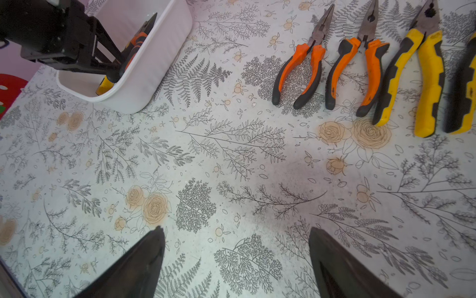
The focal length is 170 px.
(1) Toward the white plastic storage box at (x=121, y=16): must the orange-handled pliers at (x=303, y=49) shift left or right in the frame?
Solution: left
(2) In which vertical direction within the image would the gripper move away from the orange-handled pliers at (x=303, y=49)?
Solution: down
